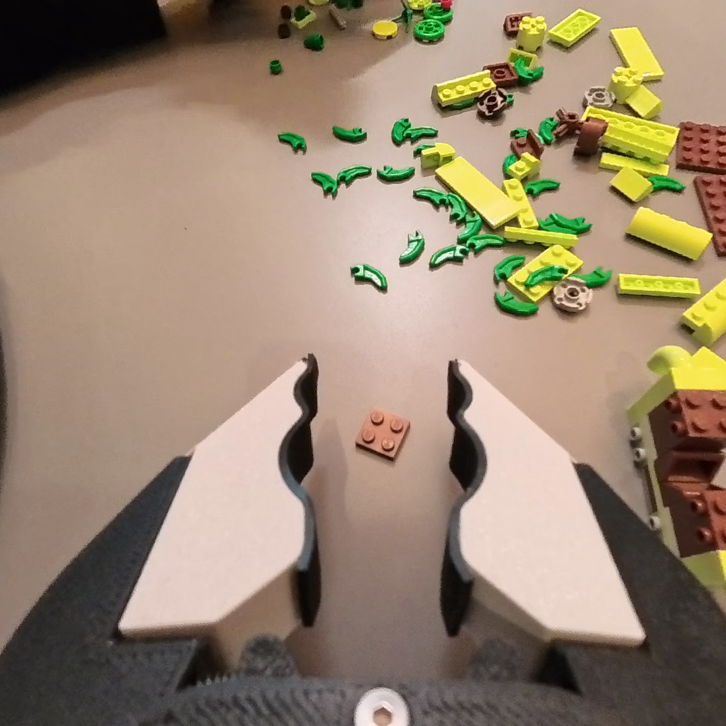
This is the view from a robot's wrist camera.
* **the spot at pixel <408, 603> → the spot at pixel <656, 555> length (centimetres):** 9.3
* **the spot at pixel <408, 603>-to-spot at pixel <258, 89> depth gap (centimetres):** 14.8
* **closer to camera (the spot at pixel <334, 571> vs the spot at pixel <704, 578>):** spot at pixel <704, 578>
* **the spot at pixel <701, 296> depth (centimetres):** 19.2
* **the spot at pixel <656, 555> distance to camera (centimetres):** 6.8
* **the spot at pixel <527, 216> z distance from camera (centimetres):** 21.6
